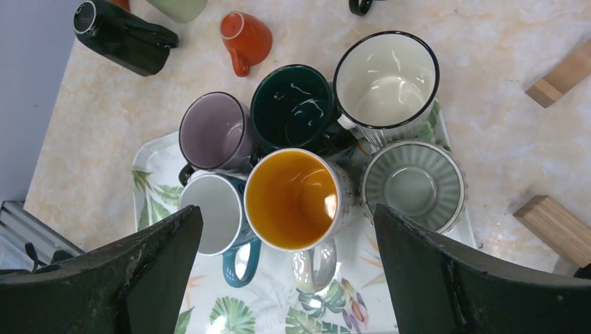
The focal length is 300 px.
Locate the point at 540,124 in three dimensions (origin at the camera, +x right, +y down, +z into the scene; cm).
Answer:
(24.6, -4.5, 29.9)

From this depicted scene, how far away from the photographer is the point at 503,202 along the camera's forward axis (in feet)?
1.001

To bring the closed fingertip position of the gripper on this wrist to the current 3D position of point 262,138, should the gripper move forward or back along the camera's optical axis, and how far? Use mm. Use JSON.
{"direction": "forward", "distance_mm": 159}

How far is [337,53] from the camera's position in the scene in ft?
1.264

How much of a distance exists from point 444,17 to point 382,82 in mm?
101

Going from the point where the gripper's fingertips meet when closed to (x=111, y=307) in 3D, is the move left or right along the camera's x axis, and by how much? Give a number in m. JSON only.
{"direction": "left", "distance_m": 0.042}

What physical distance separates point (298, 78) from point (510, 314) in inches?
11.61

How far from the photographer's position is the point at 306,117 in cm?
37.7

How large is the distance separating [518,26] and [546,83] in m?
0.078

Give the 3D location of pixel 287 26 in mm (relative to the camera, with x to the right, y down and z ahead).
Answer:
(-11, -198, 416)

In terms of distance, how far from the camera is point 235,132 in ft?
1.269

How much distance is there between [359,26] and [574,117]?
24.7cm

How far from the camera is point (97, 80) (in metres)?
0.552

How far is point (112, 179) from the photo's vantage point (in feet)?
1.690

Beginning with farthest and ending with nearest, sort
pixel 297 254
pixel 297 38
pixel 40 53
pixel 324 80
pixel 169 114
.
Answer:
1. pixel 40 53
2. pixel 169 114
3. pixel 297 38
4. pixel 324 80
5. pixel 297 254

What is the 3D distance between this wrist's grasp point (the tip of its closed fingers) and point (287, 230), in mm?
149

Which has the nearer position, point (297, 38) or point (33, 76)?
point (297, 38)

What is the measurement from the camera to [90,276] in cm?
6.8

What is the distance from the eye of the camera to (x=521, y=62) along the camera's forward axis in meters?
0.310

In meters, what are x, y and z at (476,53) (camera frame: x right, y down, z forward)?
(0.198, -0.127, 0.327)

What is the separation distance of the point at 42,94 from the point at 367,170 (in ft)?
2.307

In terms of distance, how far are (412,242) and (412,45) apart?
21.7 centimetres

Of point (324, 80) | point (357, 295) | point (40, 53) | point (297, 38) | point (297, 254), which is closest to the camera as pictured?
point (297, 254)

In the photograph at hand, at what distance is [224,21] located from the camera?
1.274ft

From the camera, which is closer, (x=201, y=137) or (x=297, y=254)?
(x=297, y=254)

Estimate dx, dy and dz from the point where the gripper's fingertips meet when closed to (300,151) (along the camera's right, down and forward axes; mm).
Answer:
(8, -35, 103)

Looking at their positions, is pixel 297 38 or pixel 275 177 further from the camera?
pixel 297 38
